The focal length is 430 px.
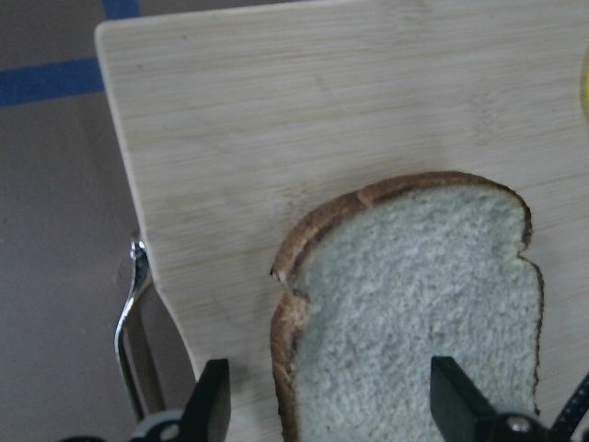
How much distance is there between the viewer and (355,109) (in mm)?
139

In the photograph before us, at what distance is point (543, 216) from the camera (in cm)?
17.3

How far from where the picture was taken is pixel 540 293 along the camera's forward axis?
0.534ft

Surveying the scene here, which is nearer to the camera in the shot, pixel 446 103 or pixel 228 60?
pixel 228 60

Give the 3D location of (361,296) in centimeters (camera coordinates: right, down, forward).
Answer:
(2.2, 2.6, 14.7)

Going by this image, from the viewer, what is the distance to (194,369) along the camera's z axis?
0.15 m

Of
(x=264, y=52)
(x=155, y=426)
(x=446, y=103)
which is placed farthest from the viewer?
(x=446, y=103)

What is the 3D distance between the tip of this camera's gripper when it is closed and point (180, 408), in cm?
5.7

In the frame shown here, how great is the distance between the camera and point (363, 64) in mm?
137

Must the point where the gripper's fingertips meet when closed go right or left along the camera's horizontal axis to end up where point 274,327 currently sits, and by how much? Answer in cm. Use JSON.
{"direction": "left", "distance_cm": 1.9}

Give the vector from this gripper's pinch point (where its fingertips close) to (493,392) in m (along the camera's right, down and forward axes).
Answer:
(0.067, 0.011, 0.011)

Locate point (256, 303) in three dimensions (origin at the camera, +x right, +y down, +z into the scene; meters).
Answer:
(-0.014, 0.028, 0.145)

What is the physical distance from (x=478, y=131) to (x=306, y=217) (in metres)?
0.07

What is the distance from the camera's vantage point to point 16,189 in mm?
131

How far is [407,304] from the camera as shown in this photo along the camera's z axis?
0.15m

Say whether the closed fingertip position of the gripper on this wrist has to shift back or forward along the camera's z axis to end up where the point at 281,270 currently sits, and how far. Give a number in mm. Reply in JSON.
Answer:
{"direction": "back", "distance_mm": 21}

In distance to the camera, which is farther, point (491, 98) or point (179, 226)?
point (491, 98)

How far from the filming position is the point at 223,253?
0.453 ft

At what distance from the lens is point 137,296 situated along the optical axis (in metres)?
0.15

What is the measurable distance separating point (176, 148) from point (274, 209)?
36 mm

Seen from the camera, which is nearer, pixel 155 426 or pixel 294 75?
pixel 155 426

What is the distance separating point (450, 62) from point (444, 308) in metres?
0.09

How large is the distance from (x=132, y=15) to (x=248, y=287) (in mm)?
91

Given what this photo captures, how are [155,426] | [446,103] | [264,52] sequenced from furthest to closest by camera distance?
[446,103]
[264,52]
[155,426]

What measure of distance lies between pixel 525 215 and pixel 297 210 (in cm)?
8.2

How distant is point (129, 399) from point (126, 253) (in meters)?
0.06

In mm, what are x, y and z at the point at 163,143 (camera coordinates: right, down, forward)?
(-39, -23, 126)
